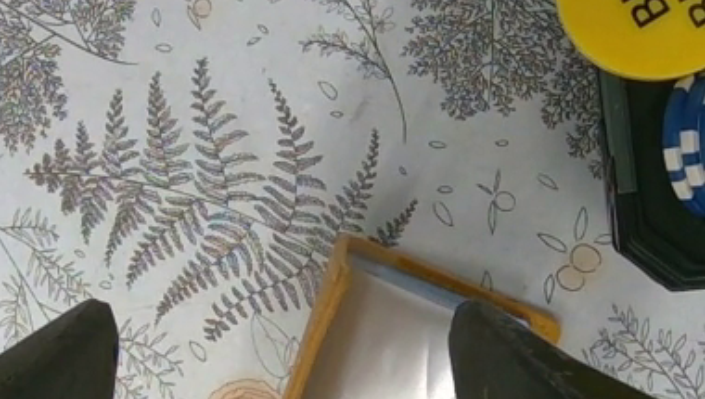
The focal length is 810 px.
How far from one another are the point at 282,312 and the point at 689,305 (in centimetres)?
13.6

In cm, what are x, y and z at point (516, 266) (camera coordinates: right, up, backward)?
(5.4, -2.3, -27.3)

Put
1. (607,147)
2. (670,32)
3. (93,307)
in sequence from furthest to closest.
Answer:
(607,147) → (670,32) → (93,307)

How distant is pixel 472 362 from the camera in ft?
0.435

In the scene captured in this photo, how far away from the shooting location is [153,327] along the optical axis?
30.5 cm

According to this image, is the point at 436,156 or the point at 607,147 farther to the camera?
the point at 436,156

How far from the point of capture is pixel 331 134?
0.288 metres

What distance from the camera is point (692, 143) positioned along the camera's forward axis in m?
0.205

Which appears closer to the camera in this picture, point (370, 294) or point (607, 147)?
point (607, 147)

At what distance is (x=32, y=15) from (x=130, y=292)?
4.69 inches

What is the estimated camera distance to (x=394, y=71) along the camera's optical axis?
283 mm

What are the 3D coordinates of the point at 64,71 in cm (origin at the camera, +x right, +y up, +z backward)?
(-11.6, 5.1, -31.4)

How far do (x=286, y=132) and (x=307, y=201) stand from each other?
0.026 metres

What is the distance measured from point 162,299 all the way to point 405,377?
99 millimetres

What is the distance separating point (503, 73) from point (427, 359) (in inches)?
3.89

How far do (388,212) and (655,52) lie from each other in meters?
0.107

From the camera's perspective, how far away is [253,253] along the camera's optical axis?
29.5cm

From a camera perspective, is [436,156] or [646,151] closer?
[646,151]

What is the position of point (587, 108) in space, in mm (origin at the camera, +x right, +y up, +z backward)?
(75, 29, -268)

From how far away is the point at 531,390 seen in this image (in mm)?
102

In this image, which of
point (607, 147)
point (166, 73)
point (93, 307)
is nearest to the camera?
point (93, 307)

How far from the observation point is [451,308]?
0.886ft

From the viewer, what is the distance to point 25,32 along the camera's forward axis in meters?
0.318
